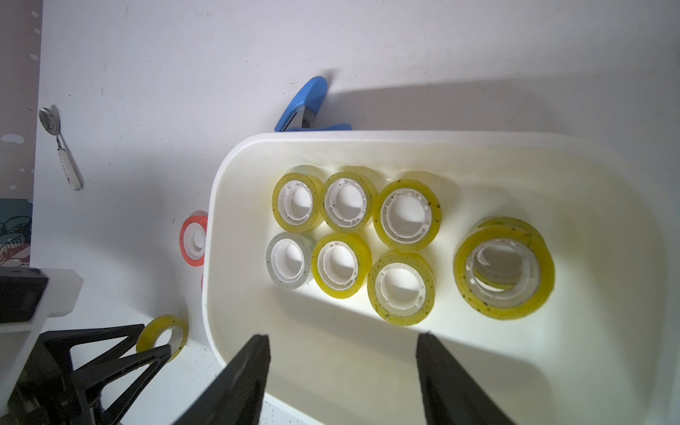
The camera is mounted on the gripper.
For my lab report, what is the width of the tape roll at (400, 276) (cm)?
4.7 centimetres.
Give me the range from the camera to the blue clip at (303, 108). Report lengths in cm.
20.4 centimetres.
What's the distance from my viewpoint to the tape roll at (400, 276) (cm)?
18.9 centimetres.
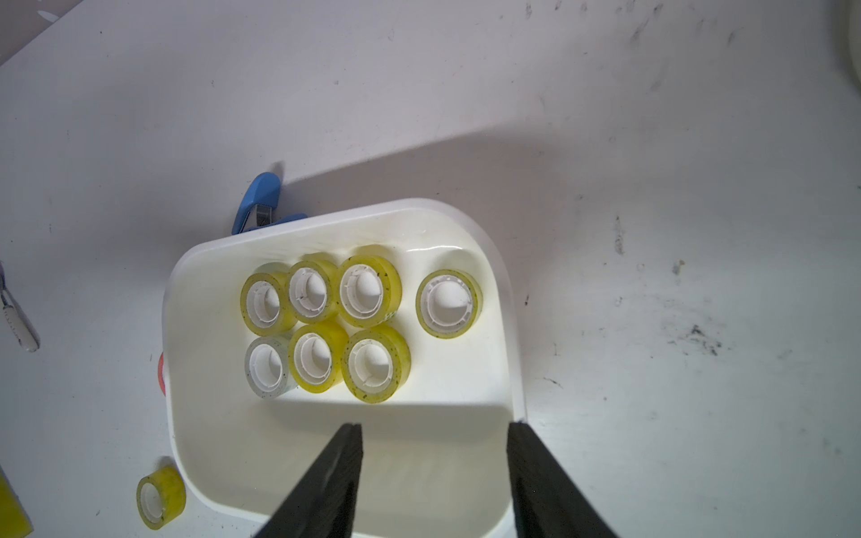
For my lab report, what is the width of the speckled yellow roll at (375, 361) (cm)?
5.1 centimetres.
Give me the range from the camera to the speckled yellow roll at (375, 361). Report lengths in cm.
23.3 centimetres.
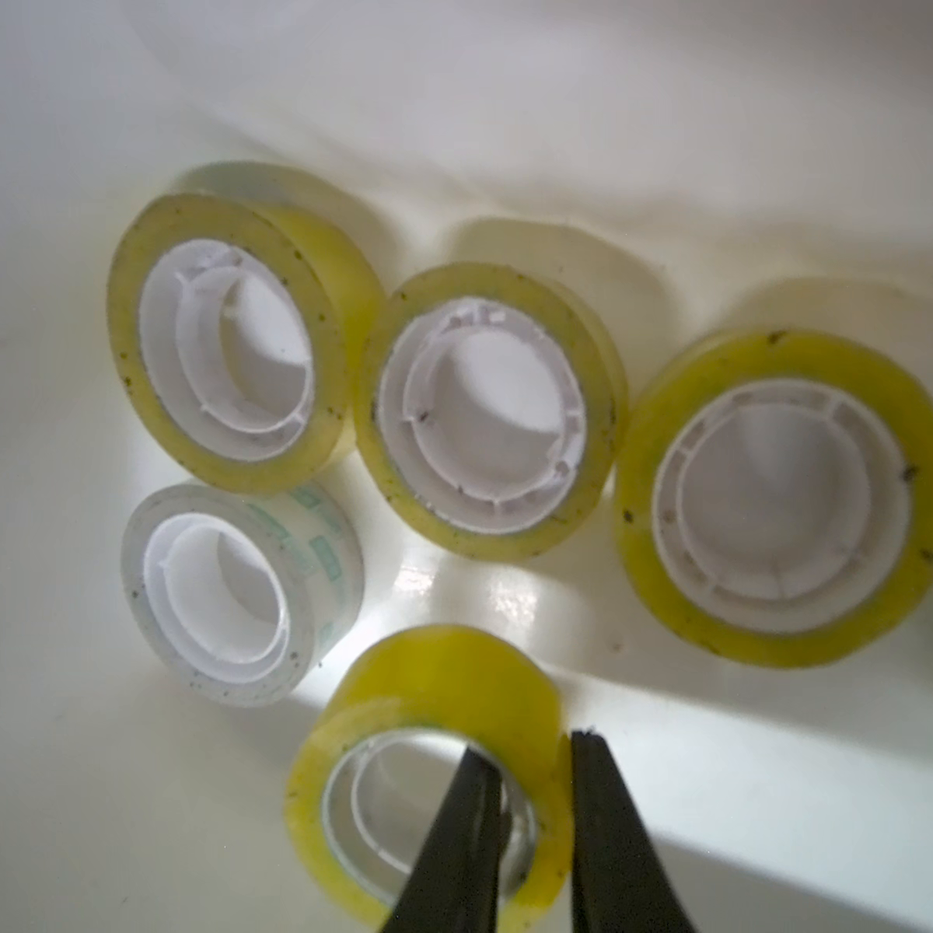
Give me the range from the camera to the speckled yellow roll at (204, 244). Report lengths in cm.
9.1 centimetres.
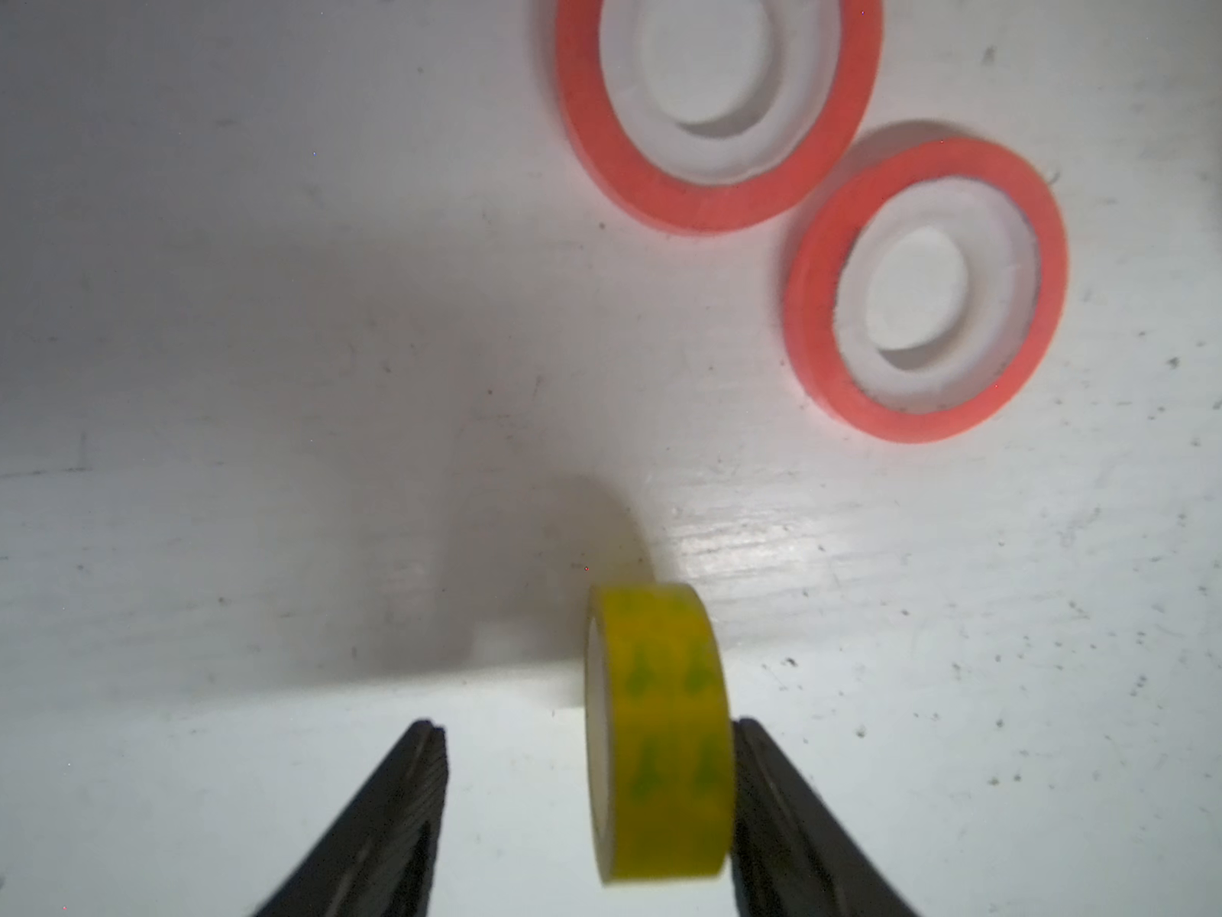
Give me the range from the camera to the tape at (958, 186). Report lengths in cm.
9.3 centimetres.
